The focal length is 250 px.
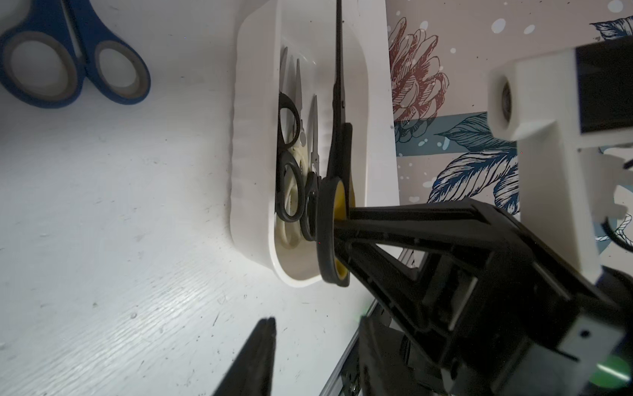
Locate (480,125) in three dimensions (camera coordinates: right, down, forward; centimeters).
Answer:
(36.4, -15.2, 55.2)

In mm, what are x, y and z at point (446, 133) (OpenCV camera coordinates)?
(311, -144, 594)

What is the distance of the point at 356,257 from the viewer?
13.4cm

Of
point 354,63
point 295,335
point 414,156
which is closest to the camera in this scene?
point 354,63

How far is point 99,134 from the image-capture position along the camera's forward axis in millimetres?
152

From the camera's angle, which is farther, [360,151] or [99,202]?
[360,151]

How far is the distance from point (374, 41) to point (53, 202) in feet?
1.642

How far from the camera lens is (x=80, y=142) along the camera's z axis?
0.479 ft

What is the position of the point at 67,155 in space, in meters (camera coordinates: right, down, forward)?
(-0.139, -0.023, 0.142)

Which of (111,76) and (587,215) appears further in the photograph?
(111,76)

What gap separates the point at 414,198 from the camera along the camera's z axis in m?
0.692

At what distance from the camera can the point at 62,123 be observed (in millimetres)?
139

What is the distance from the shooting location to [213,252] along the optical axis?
0.220m

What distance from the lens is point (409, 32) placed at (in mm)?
566

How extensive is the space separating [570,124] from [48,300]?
251mm

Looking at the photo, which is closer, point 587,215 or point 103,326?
point 587,215

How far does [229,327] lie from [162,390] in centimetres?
5.9

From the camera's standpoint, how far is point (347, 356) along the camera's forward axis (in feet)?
1.411

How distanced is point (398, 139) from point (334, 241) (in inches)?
23.04

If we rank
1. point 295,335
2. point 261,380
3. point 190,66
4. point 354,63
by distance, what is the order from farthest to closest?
point 295,335 → point 354,63 → point 190,66 → point 261,380

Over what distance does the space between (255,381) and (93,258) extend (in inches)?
5.72

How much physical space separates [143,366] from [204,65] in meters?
0.211

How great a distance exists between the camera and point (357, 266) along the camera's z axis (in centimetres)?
13.7
